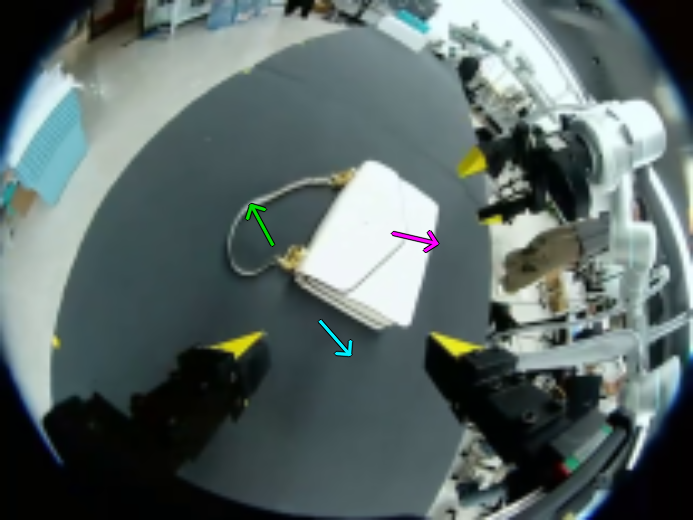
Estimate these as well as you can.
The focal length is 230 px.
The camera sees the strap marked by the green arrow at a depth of 27 cm.
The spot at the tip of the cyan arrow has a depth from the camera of 27 cm.
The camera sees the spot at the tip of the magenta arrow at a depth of 40 cm.
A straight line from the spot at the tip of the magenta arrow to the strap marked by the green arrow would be 32 cm long.
